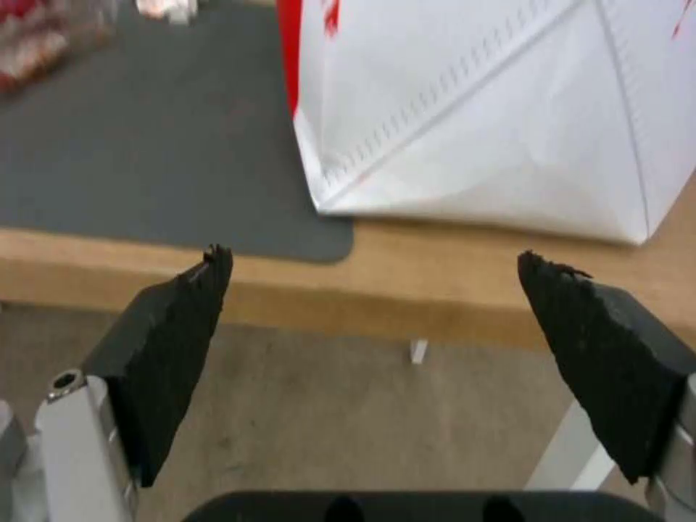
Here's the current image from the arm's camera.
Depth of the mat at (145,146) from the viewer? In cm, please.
23.1 centimetres
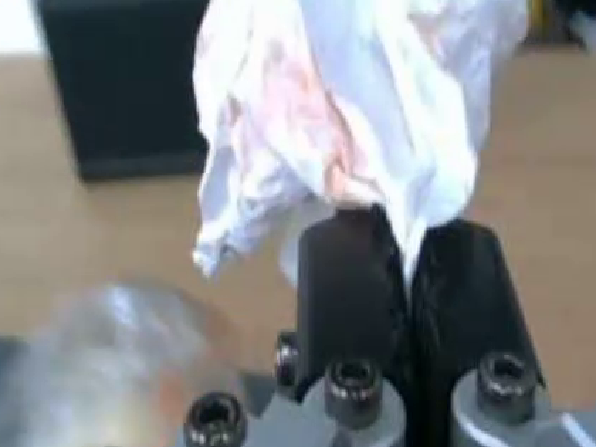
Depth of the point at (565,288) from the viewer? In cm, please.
30.5 centimetres
